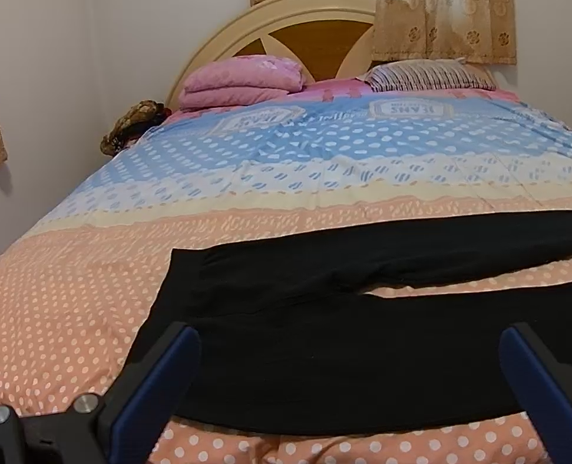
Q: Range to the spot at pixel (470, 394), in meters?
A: The spot at pixel (470, 394) lies at roughly 0.26 meters from the camera.
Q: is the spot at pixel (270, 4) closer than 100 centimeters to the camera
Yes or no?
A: no
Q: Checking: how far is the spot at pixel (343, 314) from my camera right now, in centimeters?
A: The spot at pixel (343, 314) is at a depth of 37 centimeters.
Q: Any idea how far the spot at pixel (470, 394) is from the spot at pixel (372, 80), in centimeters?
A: The Euclidean distance from the spot at pixel (470, 394) to the spot at pixel (372, 80) measures 162 centimeters.
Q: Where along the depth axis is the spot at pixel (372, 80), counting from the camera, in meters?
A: The spot at pixel (372, 80) appears at a camera distance of 1.60 meters.
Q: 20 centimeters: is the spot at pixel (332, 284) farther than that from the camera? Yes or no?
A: yes
